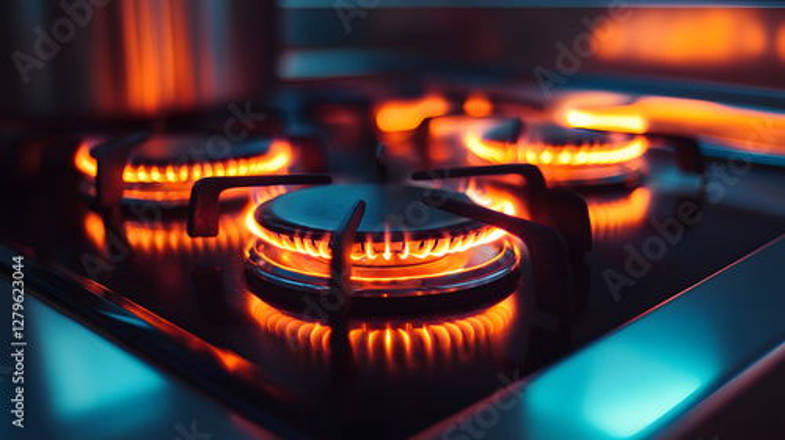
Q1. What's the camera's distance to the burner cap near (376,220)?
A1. 444 mm.

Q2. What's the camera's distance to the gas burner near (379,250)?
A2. 433 mm.

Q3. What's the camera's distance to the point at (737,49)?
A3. 658 mm.

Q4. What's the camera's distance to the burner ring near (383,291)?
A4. 423 mm.

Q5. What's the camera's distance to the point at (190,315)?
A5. 419 mm.

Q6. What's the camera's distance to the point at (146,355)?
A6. 377 mm.

